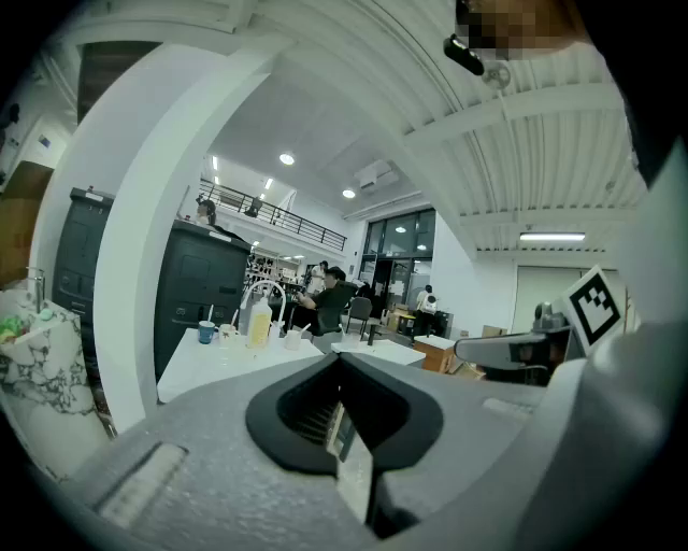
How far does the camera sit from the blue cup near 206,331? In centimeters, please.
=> 59.1 cm
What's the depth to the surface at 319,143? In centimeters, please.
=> 411.6 cm
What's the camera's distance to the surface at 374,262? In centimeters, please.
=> 662.6 cm
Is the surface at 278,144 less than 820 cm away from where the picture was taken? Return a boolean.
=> true
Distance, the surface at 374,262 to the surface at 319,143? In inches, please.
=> 185.9 in
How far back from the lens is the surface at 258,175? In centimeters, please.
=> 520.8 cm
